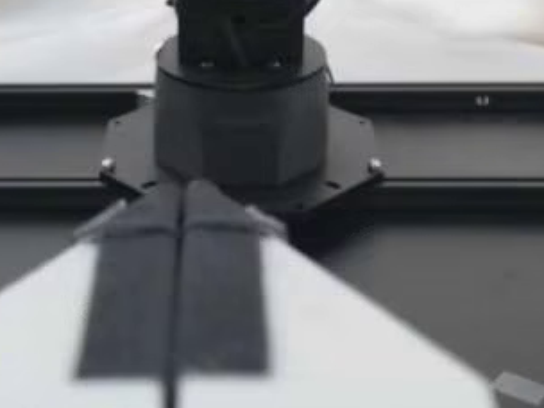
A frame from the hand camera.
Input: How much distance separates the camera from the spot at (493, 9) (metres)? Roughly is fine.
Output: 1.09 m
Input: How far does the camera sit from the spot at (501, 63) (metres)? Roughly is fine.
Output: 1.06 m
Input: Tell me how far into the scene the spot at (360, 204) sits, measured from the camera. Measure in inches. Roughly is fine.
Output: 32 in
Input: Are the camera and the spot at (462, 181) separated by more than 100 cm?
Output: no
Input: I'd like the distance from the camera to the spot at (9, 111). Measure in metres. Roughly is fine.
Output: 0.96 m
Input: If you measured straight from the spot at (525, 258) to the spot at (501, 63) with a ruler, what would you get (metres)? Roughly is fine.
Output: 0.33 m
